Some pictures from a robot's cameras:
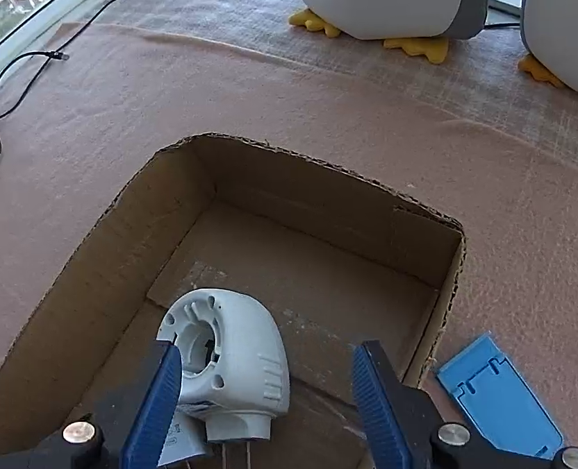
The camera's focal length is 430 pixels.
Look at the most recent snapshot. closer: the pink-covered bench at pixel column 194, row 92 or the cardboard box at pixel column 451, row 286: The cardboard box.
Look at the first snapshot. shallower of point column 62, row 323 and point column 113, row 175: Point column 62, row 323.
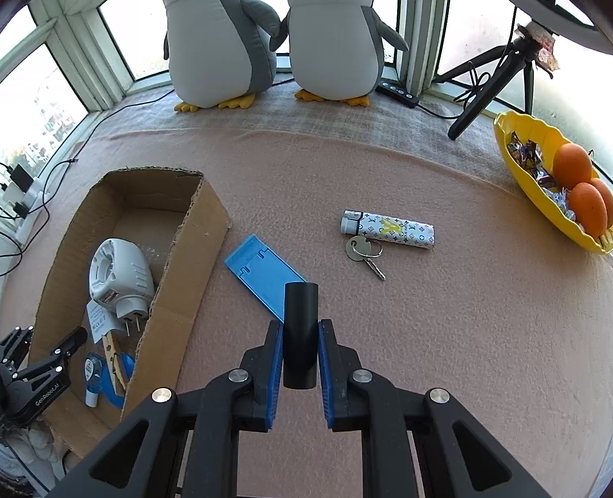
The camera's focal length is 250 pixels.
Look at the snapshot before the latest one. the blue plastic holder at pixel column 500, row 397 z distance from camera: 18.7cm.
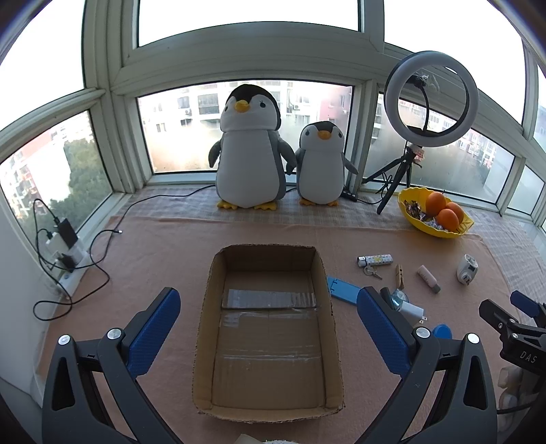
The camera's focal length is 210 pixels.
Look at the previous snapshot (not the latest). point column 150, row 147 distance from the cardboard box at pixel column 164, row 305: 29.4cm.
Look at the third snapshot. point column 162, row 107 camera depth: 49.6cm.
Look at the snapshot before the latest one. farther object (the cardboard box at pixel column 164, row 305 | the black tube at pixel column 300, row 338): The cardboard box.
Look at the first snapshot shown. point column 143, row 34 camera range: 42.3cm.
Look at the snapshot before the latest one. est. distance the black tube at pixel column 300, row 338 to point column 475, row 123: 38.9cm.
